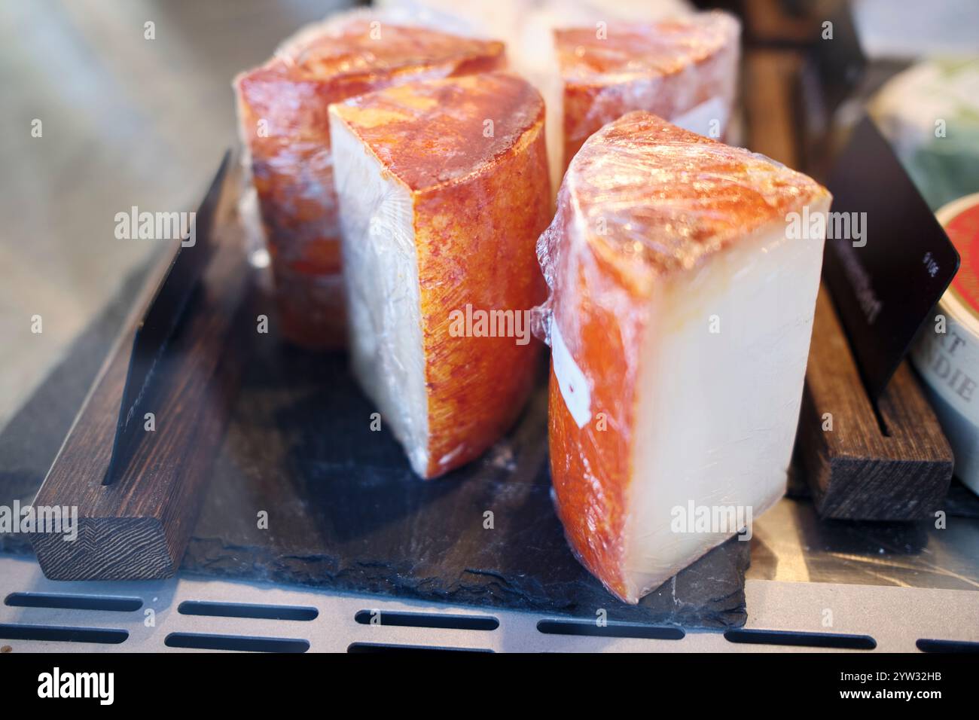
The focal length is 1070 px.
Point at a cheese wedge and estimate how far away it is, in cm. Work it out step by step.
Location: (675, 343)
Endpoints: (635, 602), (694, 135)
Size in the image = √((694 - 635)² + (602 - 135)²) = 471 px
True size ≈ 12.2 cm
Depth = focal length × true size / size in the image = 1070 × 12.2 / 471 = 27.7 cm
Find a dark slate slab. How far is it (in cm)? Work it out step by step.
Location: (407, 515)
Endpoints: (218, 456), (743, 605)
Size in the image = √((743 - 218)² + (605 - 456)²) = 546 px
True size ≈ 16.9 cm
Depth = focal length × true size / size in the image = 1070 × 16.9 / 546 = 33.1 cm
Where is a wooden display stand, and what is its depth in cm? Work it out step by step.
Location: (166, 452)
Endpoints: (87, 578), (234, 175)
Size in the image = √((234 - 87)² + (578 - 175)²) = 429 px
True size ≈ 12.9 cm
Depth = focal length × true size / size in the image = 1070 × 12.9 / 429 = 32.2 cm
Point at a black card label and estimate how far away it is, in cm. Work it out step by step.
Location: (882, 256)
Endpoints: (867, 117), (878, 397)
Size in the image = √((878 - 867)² + (397 - 117)²) = 280 px
True size ≈ 9.1 cm
Depth = focal length × true size / size in the image = 1070 × 9.1 / 280 = 34.8 cm
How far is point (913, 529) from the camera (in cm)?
32.7
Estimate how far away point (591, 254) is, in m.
0.263
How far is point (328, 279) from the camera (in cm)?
38.2
